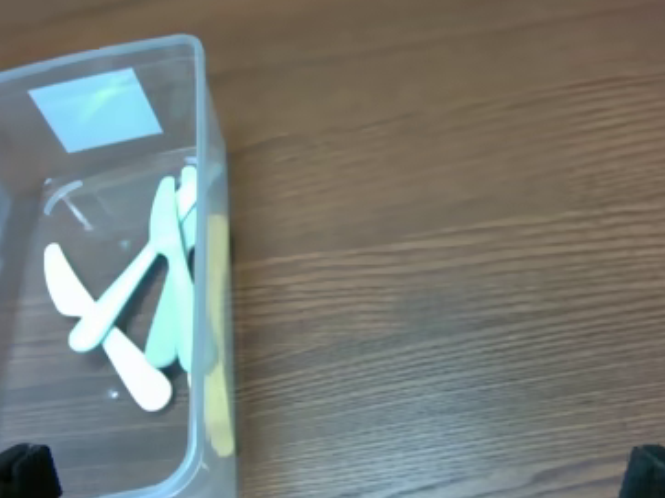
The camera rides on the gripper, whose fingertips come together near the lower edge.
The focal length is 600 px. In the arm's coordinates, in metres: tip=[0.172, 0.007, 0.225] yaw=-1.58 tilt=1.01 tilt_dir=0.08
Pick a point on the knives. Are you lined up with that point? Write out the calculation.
Knives: at (166, 328)
Where the gripper would land if it went straight down: below the picture
Gap right in the picture ≈ -0.143 m
Gap up in the picture ≈ 0.154 m
Picture right, in the arm's axes = (cos(yaw), sin(yaw)) = (cos(-1.58), sin(-1.58)) = (-0.009, -1.000)
Picture up, in the arm's axes = (-sin(yaw), cos(yaw)) = (1.000, -0.009)
Move = gap right * picture right + gap up * picture up = -0.143 * (-0.009, -1.000) + 0.154 * (1.000, -0.009) = (0.155, 0.142) m
New position = tip + move = (0.172, 0.007) + (0.155, 0.142) = (0.327, 0.149) m
Length of the move = sqrt(0.155^2 + 0.142^2) = 0.210 m
Lined up (within 0.02 m)? 0.210 >= 0.02, so no
